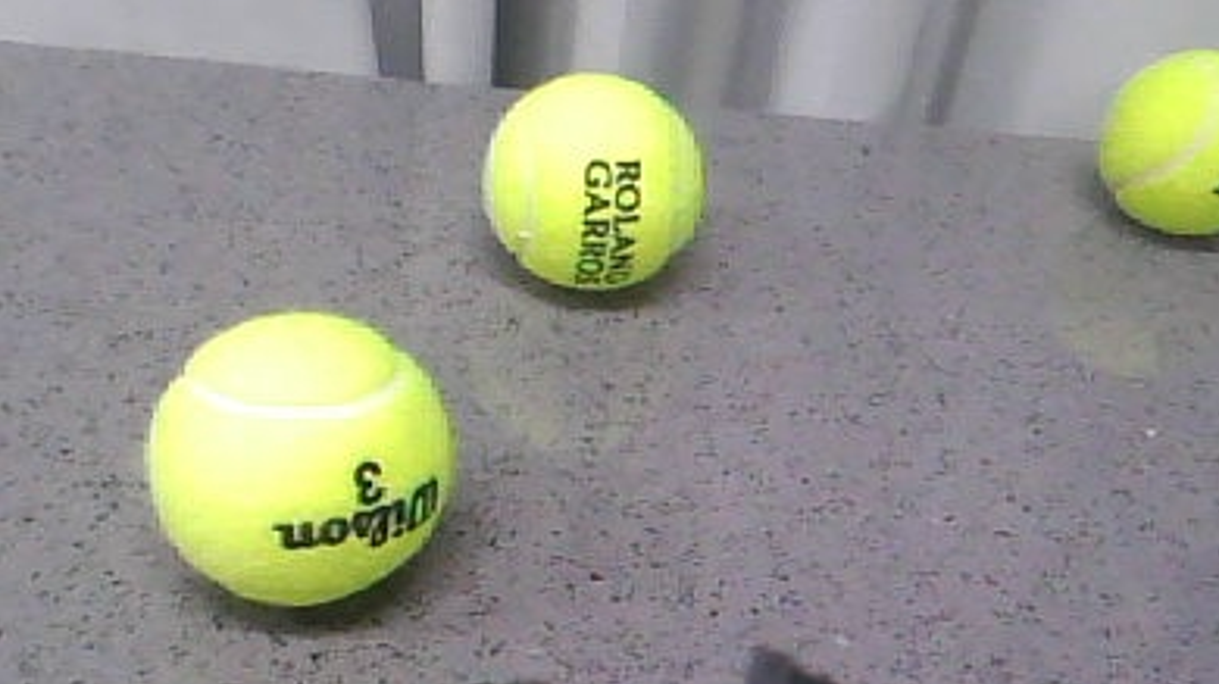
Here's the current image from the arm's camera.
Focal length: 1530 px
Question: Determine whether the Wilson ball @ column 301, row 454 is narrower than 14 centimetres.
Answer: yes

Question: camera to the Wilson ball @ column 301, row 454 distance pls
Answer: 32.8 centimetres

